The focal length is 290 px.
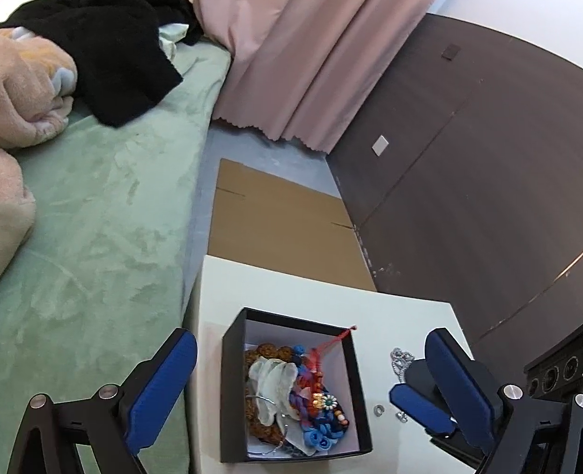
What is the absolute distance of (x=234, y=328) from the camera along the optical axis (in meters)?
0.211

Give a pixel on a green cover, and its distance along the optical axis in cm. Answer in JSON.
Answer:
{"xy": [96, 227], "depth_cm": 24.8}

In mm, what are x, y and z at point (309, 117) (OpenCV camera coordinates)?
(94, -657, 1493)

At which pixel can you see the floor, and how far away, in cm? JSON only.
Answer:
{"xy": [271, 155], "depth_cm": 148.3}

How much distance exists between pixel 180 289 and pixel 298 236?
86.9 centimetres

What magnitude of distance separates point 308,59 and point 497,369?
144.0 centimetres

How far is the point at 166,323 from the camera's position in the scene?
22.9 centimetres

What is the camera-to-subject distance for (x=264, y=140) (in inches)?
61.26

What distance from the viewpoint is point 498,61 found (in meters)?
0.729

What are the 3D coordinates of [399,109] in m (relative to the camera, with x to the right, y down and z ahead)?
(0.511, -0.624, 1.231)

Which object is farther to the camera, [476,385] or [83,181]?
[83,181]

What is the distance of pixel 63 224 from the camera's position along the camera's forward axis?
0.226 meters

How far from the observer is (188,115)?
0.501m

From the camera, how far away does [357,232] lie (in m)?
1.320

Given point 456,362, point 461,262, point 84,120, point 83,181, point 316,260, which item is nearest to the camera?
point 456,362

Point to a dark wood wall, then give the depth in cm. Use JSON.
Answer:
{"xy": [518, 180], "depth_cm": 64.9}

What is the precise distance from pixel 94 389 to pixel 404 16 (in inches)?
67.13

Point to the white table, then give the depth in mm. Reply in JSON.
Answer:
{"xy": [401, 316], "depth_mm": 381}

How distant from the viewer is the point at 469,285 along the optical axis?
0.741 m

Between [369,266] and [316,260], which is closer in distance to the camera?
[316,260]

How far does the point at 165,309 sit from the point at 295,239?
0.881 m
